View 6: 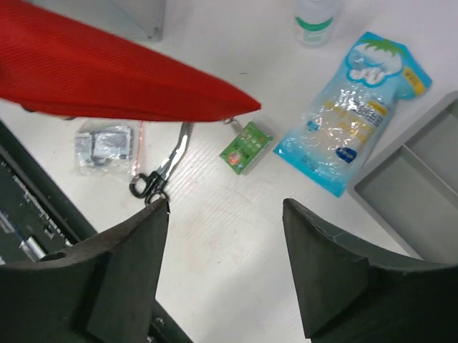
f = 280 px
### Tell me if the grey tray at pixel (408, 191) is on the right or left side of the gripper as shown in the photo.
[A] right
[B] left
A

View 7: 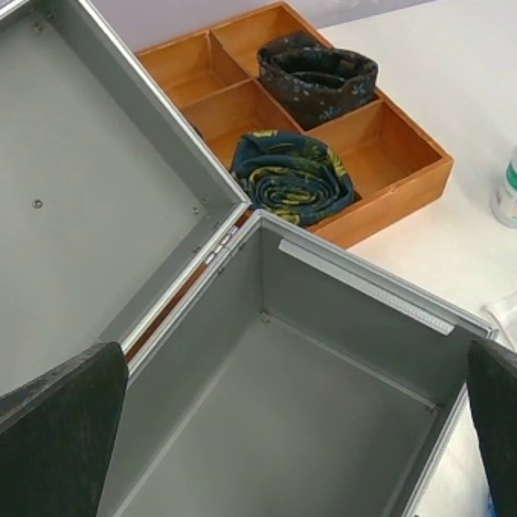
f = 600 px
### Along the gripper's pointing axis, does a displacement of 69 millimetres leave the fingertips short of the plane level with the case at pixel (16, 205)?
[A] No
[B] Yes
B

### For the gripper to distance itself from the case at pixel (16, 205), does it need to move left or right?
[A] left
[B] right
B

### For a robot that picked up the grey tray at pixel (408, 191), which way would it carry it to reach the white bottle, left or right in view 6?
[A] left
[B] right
A

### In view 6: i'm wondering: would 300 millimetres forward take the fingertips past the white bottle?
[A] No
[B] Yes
B

